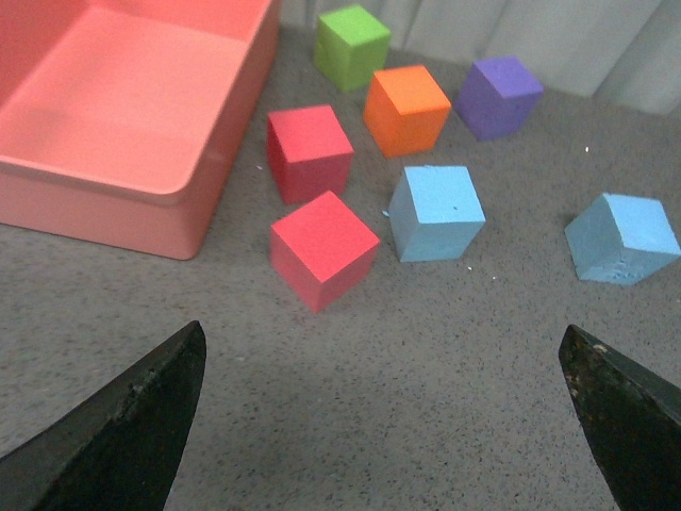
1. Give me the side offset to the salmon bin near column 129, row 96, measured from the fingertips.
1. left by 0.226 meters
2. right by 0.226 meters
1. left by 0.226 meters
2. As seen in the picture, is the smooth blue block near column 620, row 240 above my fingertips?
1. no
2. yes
2. yes
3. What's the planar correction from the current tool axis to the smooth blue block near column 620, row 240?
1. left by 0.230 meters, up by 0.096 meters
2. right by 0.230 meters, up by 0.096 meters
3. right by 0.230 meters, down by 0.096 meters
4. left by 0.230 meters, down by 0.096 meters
3. right by 0.230 meters, down by 0.096 meters
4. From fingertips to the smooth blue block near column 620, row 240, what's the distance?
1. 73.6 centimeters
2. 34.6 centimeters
2. 34.6 centimeters
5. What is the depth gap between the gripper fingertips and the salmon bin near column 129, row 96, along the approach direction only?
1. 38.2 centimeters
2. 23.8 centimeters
1. 38.2 centimeters
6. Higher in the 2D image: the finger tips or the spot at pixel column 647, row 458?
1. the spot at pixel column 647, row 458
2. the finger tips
2. the finger tips
